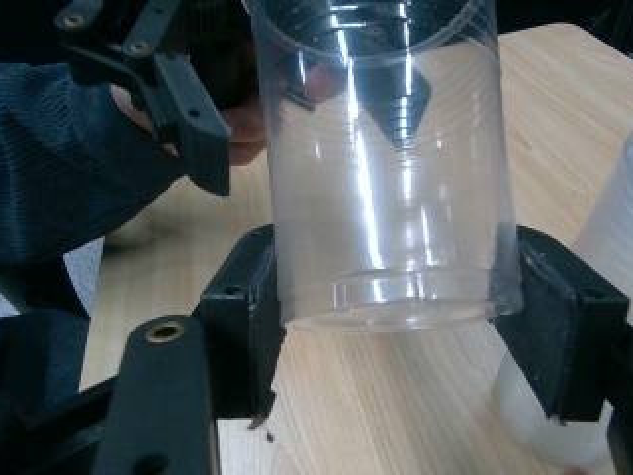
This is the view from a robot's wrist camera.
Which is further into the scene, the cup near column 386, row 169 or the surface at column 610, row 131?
The surface at column 610, row 131, it's more distant.
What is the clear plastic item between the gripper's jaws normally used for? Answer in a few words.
Holding drinks
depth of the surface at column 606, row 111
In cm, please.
42.0 cm.
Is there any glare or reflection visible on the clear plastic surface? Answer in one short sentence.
Yes, bright streaks of reflected light run down the clear plastic.
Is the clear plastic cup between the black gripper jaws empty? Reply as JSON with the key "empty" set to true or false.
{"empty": true}
